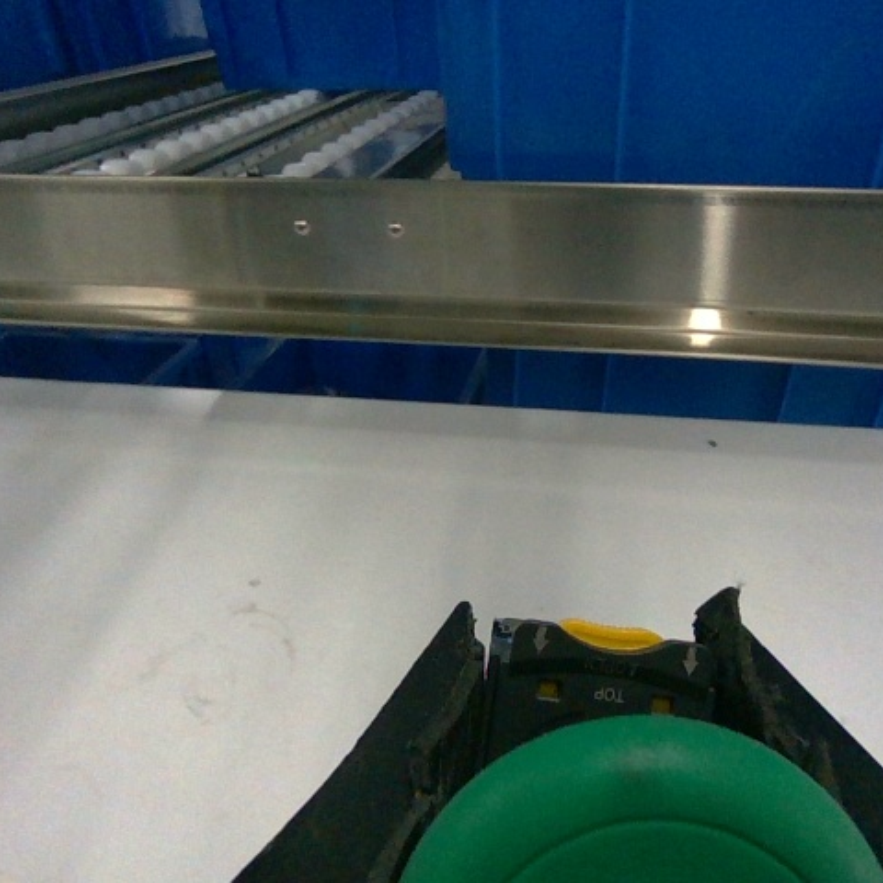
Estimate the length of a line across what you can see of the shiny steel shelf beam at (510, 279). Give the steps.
True span: about 9.5 cm
Opposite edges: (508, 345), (514, 185)
Span in pixels = sqrt((514 - 508)^2 + (345 - 185)^2) = 160 px
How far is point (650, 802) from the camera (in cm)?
6.2
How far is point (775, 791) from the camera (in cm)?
6.3
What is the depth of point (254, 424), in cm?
53.3
